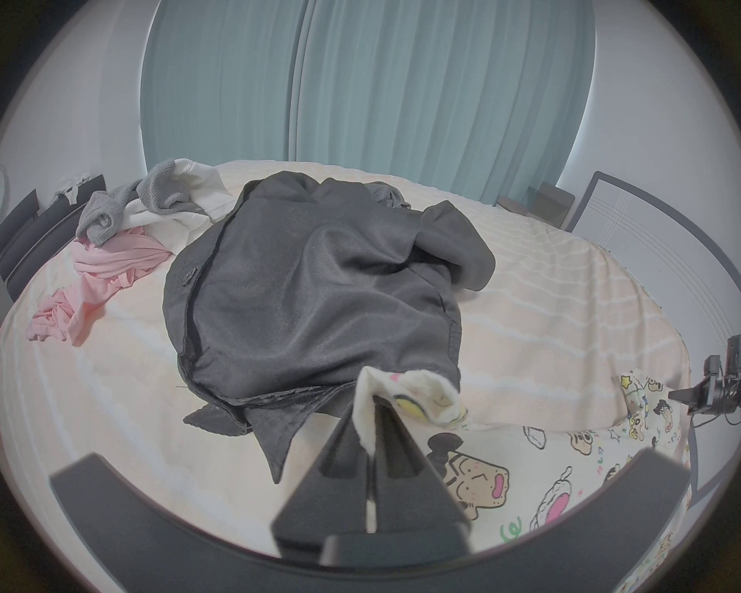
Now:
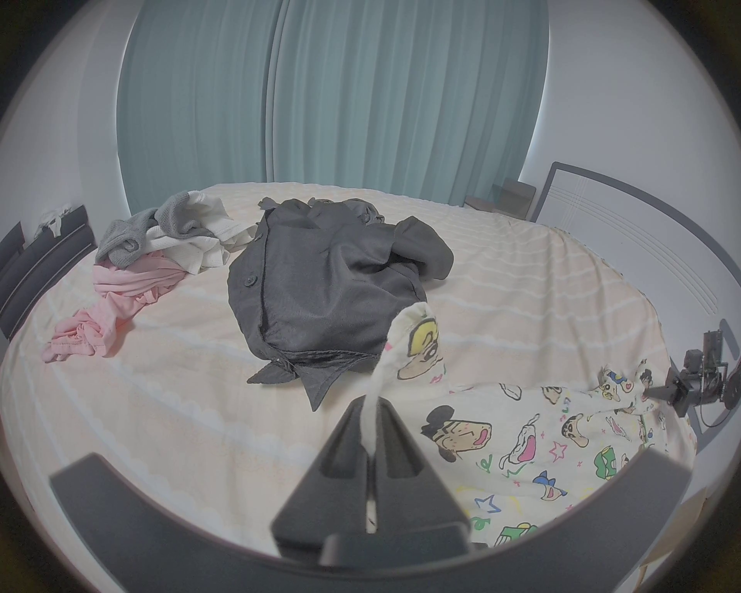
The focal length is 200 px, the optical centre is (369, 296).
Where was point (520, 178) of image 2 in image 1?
[558, 184]
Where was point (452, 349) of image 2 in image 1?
[483, 398]
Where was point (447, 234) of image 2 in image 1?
[480, 234]
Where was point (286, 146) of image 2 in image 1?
[311, 125]
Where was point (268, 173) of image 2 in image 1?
[290, 153]
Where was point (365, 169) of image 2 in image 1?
[393, 157]
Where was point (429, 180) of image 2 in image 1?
[461, 174]
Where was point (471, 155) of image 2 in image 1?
[508, 153]
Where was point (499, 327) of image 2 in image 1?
[541, 366]
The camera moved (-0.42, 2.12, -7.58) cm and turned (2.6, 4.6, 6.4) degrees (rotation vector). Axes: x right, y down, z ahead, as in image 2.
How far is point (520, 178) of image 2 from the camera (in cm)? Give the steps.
Match in image 1: (558, 184)
Lens distortion: too large to triangulate
Estimated depth: about 109.6 cm
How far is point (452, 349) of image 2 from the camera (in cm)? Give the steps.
Match in image 1: (483, 398)
Lens distortion: too large to triangulate
Estimated depth: about 22.7 cm
